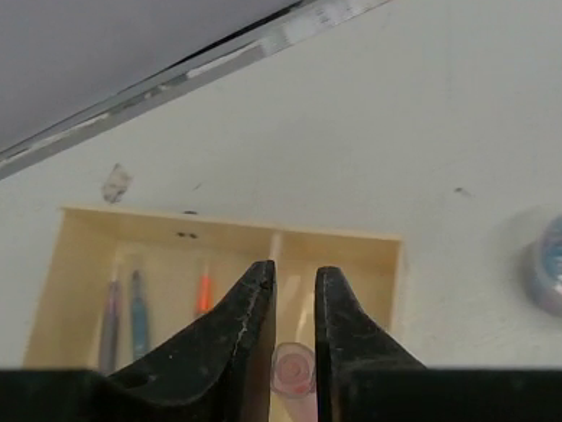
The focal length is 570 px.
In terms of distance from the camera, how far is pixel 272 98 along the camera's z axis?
17.71 inches

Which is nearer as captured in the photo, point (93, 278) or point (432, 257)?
point (432, 257)

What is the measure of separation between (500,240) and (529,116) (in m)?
0.094

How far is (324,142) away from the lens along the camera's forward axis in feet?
1.401

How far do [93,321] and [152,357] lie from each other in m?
0.351

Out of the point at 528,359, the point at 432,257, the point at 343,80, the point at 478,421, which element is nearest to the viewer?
the point at 478,421

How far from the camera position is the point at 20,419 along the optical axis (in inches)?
1.32

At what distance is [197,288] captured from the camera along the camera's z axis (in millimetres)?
412

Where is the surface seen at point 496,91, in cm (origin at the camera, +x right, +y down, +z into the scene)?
(15.7, -8.7, 40.5)

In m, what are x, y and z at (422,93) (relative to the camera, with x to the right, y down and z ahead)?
(0.106, -0.088, 0.419)

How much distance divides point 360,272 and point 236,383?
0.312 meters

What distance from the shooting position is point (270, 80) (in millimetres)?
455

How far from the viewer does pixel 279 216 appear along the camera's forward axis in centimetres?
41.8

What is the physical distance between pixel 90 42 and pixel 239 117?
127 mm

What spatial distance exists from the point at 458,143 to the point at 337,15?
0.154 meters

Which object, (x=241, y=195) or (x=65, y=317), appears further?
(x=241, y=195)

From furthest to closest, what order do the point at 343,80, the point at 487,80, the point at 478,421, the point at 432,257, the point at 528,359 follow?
the point at 343,80 → the point at 487,80 → the point at 432,257 → the point at 528,359 → the point at 478,421

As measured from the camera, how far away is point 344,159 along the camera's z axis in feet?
1.373

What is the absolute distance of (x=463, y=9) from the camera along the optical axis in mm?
431

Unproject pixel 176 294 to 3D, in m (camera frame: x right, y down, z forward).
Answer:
(-0.074, 0.060, 0.414)

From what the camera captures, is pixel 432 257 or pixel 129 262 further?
pixel 129 262

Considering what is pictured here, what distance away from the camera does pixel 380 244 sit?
327mm

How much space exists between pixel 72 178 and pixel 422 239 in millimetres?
284
